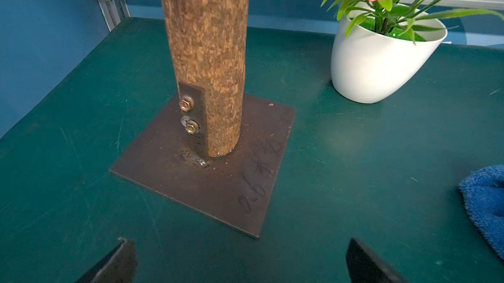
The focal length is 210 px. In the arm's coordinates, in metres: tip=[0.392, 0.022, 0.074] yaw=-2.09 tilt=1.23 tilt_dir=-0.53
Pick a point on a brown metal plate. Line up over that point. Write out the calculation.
Brown metal plate: pixel (213, 166)
Where the gripper would land: (239, 264)
Offset right in the image ≈ -0.024 m
Offset up in the image ≈ 0.069 m
Image right, in the arm's axes = (cos(yaw), sin(yaw)) = (cos(-2.09), sin(-2.09)) = (-0.496, -0.868)
Image up, in the arm's axes = (-sin(yaw), cos(yaw)) = (0.868, -0.496)
Move = offset right * image right + offset up * image up = -0.024 * (-0.496, -0.868) + 0.069 * (0.868, -0.496) = (0.072, -0.013) m
Goal = tip + move = (0.392, 0.022) + (0.072, -0.013) = (0.464, 0.009) m
Distance to move = sqrt(0.072^2 + (-0.013)^2) = 0.073 m
Lined up to begin with (within 0.02 m)? 0.073 >= 0.02, so no
